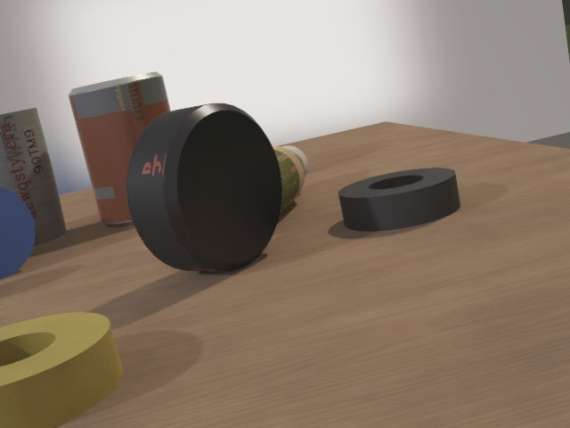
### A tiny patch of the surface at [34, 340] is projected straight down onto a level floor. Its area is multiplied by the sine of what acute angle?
0°

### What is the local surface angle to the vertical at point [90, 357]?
0°

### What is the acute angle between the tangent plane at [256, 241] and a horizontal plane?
90°

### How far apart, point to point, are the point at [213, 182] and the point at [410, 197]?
4.1 inches

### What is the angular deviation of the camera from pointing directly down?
79°

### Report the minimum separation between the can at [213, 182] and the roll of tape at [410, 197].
1.4 inches

